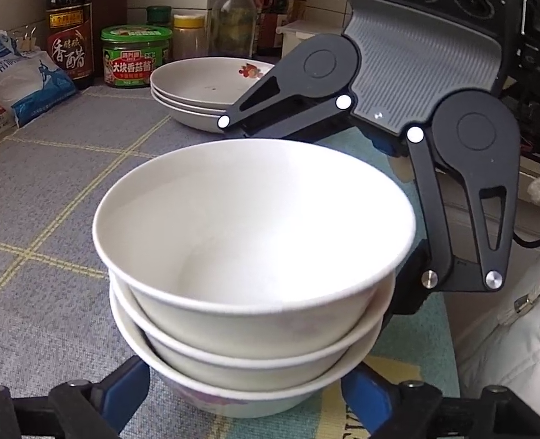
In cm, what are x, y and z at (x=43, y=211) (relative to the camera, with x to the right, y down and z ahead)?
(-17.1, -1.1, 25.9)

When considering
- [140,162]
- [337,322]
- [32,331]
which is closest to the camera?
[337,322]

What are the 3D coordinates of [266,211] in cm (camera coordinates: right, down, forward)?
(-0.1, -0.3, 17.3)

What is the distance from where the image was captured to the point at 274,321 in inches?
3.60

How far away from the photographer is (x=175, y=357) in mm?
107

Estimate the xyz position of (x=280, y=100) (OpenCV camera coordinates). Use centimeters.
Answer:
(0.6, -6.1, 19.2)

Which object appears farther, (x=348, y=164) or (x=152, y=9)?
(x=152, y=9)

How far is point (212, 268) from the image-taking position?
16.5 cm

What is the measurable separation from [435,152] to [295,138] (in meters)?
0.072

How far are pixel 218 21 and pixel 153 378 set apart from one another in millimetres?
528

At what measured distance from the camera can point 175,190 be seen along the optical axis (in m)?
0.161

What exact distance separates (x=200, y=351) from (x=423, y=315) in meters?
0.174

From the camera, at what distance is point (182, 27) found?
0.536 m

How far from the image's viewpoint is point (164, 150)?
34.7cm

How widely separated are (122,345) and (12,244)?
0.125m

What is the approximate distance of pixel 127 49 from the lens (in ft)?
1.538

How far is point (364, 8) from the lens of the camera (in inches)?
6.69

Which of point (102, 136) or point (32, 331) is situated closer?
point (32, 331)

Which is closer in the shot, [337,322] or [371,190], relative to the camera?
[337,322]

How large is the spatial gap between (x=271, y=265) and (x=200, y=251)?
3.1 cm

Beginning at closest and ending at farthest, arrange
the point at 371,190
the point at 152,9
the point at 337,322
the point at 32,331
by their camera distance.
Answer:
the point at 337,322
the point at 371,190
the point at 32,331
the point at 152,9

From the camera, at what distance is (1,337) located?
16.4cm

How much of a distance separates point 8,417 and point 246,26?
587mm
